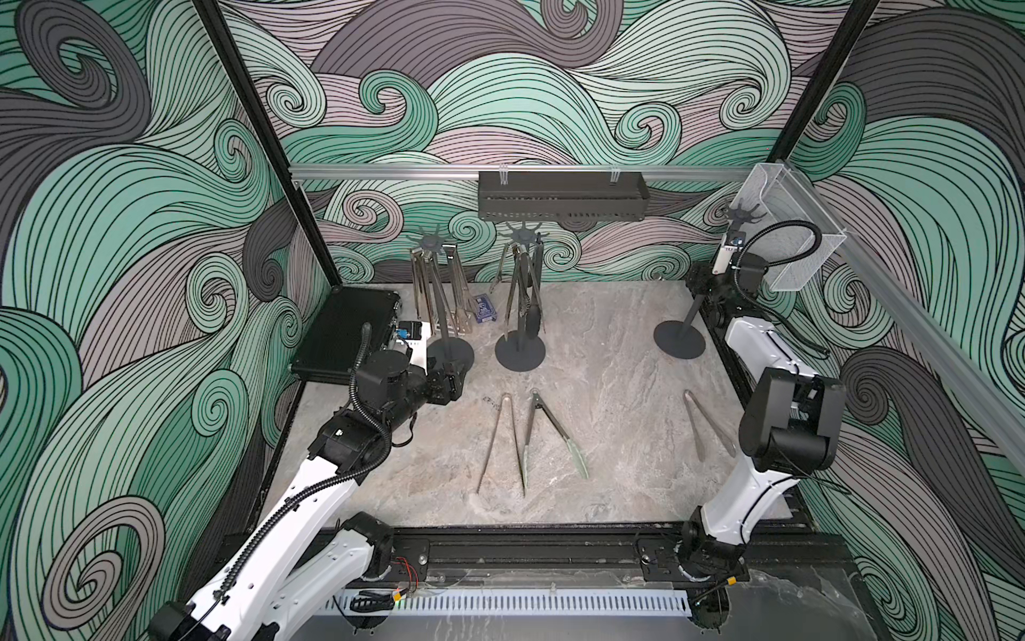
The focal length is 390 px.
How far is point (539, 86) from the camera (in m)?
0.835
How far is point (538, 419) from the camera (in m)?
0.947
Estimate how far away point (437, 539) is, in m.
0.776
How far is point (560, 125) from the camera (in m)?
0.901
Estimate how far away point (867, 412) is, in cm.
72.9
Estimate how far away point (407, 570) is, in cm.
72.1
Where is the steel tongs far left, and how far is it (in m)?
(422, 257), 0.732 m
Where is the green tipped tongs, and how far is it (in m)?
(536, 400), 0.961 m
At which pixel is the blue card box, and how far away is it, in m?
(484, 310), 1.147 m
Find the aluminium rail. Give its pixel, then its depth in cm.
(297, 172), 96.5 cm
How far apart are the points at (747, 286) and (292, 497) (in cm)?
78.1
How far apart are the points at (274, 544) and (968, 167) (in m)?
1.053
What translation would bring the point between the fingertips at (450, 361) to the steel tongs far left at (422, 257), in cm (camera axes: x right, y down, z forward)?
-5.2, -19.7, -0.9
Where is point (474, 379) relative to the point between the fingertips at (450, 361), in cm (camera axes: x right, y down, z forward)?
2.4, 7.9, 27.6
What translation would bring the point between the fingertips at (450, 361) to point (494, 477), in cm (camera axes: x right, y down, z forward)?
8.1, 27.1, 11.7
